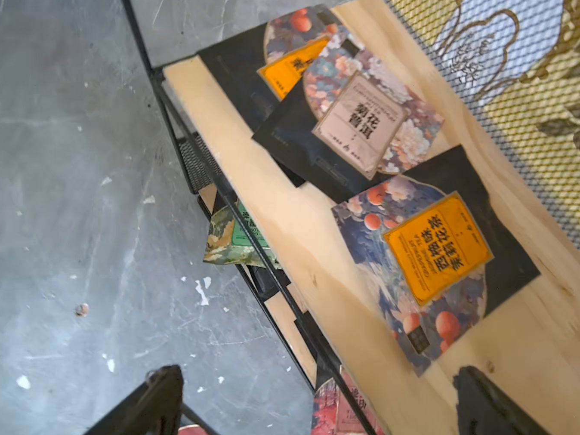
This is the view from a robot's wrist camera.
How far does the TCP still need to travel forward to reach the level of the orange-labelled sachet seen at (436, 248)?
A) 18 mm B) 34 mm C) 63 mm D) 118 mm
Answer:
C
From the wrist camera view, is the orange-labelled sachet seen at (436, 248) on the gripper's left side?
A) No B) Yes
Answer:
A
